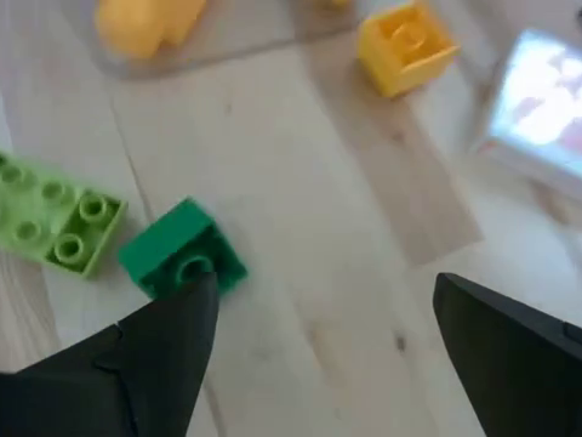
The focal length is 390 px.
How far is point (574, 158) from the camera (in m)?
0.169
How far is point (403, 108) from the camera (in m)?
0.191
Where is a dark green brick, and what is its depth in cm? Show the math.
Pixel: (182, 248)
Edges: (145, 292), (222, 233)
Size in pixels = sqrt((222 - 145)^2 + (292 - 233)^2) = 97 px
Physical size: about 3.4 cm
Distance = focal length * physical size / size in pixels = 390 * 3.4 / 97 = 13.7 cm
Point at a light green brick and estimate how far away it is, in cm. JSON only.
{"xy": [24, 210], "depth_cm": 13.4}
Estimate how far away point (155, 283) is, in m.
0.136
